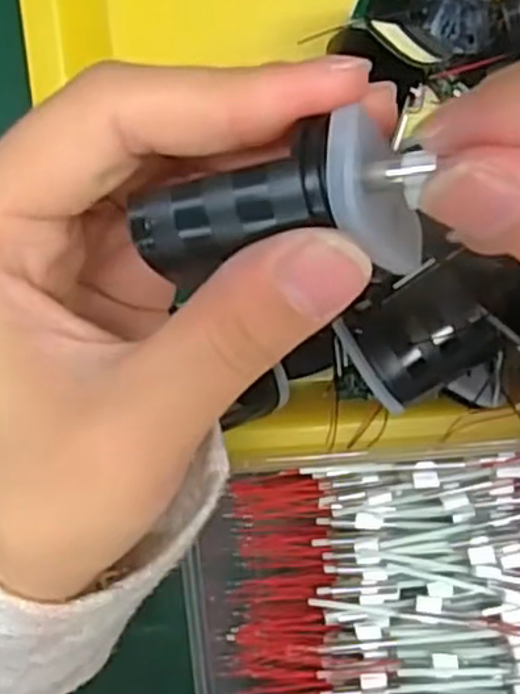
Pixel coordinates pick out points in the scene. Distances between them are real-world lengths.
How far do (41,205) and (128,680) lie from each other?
26.5cm

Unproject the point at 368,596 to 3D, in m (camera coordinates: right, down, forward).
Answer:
(0.038, 0.086, 0.284)

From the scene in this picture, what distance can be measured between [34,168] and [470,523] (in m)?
0.202

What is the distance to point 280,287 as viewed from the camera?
0.123 m

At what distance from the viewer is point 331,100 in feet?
0.403

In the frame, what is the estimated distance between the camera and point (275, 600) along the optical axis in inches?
11.92

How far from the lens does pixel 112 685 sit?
0.340m

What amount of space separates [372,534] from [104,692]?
14.0 centimetres

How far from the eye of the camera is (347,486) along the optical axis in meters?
0.278

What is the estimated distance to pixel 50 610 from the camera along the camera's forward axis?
0.163 metres

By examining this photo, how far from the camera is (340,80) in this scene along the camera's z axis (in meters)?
0.123

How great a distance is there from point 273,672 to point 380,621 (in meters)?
0.045

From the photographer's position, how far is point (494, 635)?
0.269 metres

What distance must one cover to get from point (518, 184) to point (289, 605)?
0.732ft

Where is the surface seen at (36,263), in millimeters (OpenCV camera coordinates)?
(-38, -14, 137)

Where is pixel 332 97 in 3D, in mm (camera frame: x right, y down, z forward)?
(11, -38, 123)

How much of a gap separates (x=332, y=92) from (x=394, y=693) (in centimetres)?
21.8

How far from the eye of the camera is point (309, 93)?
0.401ft
